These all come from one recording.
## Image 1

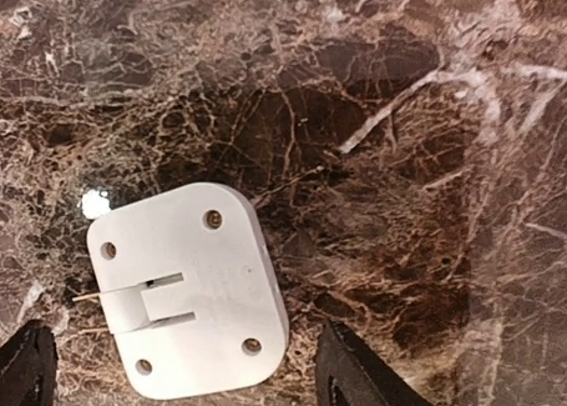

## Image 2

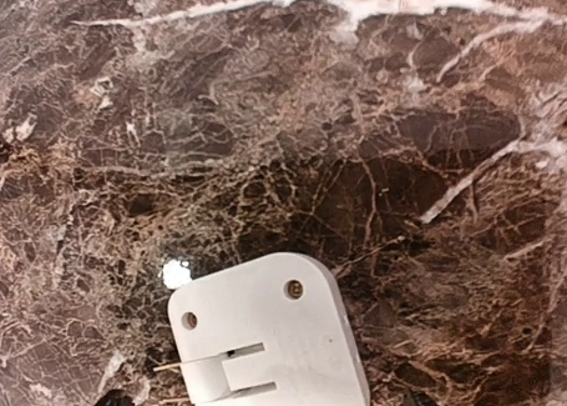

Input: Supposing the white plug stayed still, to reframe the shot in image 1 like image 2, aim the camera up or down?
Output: up
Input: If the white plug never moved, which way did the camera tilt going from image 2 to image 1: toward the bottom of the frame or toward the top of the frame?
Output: toward the bottom of the frame
